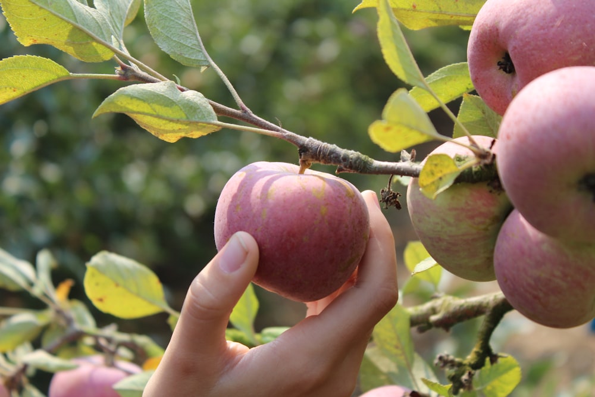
> I'd like to know the width of the apple at (296, 227).
about 7.3 cm
> 4.4 cm wide hole, the green leaf at (163, 109) pass or not
Reply YES or NO.
YES
> What is the true 3D distance from the apple at (296, 227) to the green leaf at (163, 109)?
about 8.1 cm
